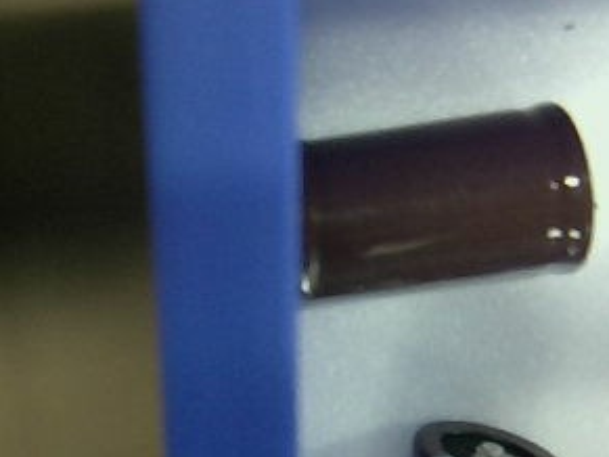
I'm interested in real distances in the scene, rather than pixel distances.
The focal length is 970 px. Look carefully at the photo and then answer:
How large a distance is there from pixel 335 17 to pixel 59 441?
0.512 feet

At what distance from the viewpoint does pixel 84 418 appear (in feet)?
0.989

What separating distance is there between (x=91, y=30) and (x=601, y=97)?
0.148 m

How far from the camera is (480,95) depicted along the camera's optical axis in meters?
0.289

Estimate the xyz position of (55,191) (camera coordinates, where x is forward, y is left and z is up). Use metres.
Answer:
(0.286, 0.075, 0.011)

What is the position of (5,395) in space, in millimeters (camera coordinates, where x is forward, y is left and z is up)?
(297, 95, -53)

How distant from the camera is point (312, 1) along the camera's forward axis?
0.279 m

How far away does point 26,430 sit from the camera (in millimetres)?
300

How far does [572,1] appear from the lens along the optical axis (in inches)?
11.29

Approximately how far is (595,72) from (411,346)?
0.095m

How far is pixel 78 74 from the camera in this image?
0.917 feet

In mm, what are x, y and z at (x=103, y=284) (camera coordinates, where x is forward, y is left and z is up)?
(293, 62, -17)

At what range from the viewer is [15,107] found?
28.0cm

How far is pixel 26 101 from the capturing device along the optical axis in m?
0.279

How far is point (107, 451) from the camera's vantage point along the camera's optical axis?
30.4 cm
